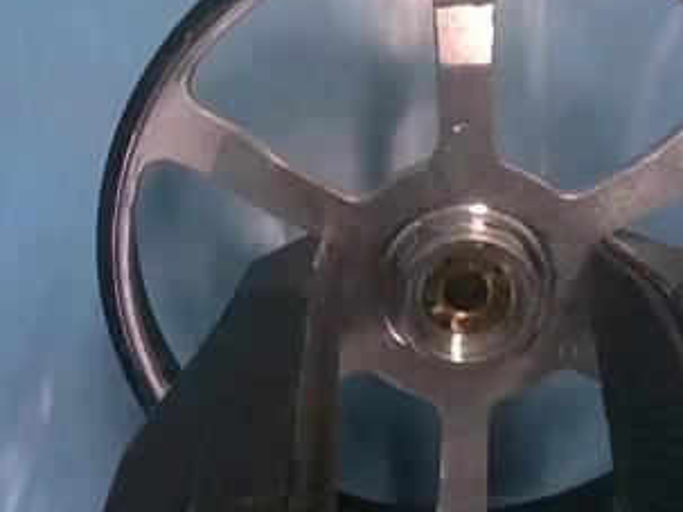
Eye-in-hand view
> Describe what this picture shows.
Two dark gripper fingers are positioned over a grey metal spoked wheel with a dark rim and a brass-coloured centre, against a blue surface.
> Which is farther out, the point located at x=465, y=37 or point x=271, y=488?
the point located at x=465, y=37
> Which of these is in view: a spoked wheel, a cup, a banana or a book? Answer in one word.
wheel
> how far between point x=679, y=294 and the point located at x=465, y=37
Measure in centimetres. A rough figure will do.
3 cm
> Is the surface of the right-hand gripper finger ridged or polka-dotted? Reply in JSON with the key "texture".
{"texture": "ridged"}
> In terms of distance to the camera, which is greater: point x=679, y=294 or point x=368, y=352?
point x=368, y=352
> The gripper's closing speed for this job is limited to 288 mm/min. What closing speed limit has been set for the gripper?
The gripper's closing speed is limited to 288 mm/min.
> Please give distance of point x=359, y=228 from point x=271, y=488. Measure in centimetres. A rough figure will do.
4 cm
